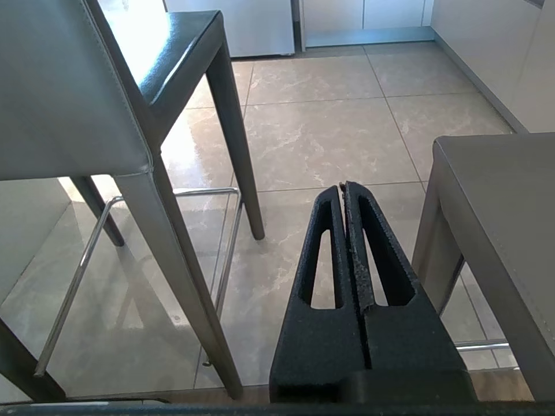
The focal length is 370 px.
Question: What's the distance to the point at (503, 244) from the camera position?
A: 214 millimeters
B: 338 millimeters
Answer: A

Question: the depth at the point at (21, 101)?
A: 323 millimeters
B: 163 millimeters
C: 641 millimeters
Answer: A

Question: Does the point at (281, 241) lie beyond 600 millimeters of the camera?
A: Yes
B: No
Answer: A

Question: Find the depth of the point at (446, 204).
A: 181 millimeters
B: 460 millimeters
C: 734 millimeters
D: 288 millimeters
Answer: D

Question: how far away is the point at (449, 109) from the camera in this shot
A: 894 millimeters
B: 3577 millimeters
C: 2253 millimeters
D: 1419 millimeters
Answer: D

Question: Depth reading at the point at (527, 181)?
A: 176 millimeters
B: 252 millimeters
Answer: B

